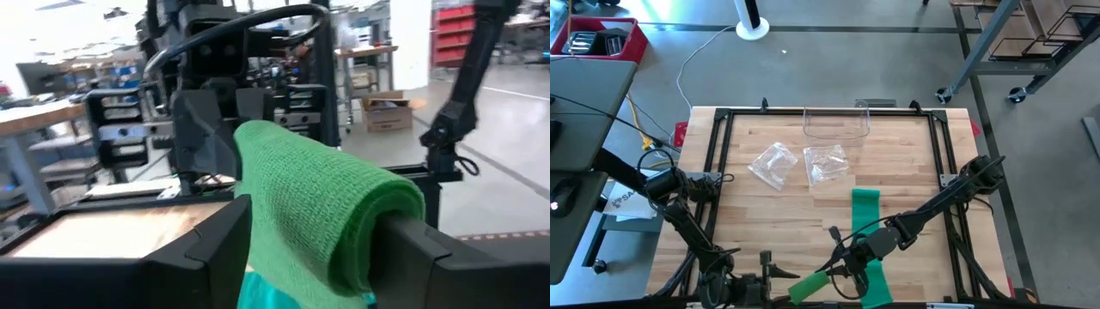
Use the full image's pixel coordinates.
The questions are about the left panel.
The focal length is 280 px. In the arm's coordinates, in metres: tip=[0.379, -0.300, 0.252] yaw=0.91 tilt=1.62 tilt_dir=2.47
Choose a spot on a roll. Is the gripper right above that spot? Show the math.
Roll: at (318, 198)
Going straight down, the gripper lands at: (302, 205)
Offset right in the picture ~ 0.005 m
Offset up in the picture ~ -0.016 m (measured in the arm's xy plane; from this camera angle, the point appears above the landing spot)
Picture right, in the arm's axes = (cos(yaw), sin(yaw)) = (cos(0.91), sin(0.91)) = (0.614, 0.790)
Picture up, in the arm's axes = (-sin(yaw), cos(yaw)) = (-0.790, 0.614)
Move = offset right * picture right + offset up * picture up = 0.005 * (0.614, 0.790) + (-0.016) * (-0.790, 0.614) = (0.016, -0.006) m
Goal = tip + move = (0.379, -0.300) + (0.016, -0.006) = (0.395, -0.306) m
Length of the move = sqrt(0.016**2 + (-0.006)**2) = 0.017 m
Lined up (within 0.02 m)? 0.017 < 0.02, so yes
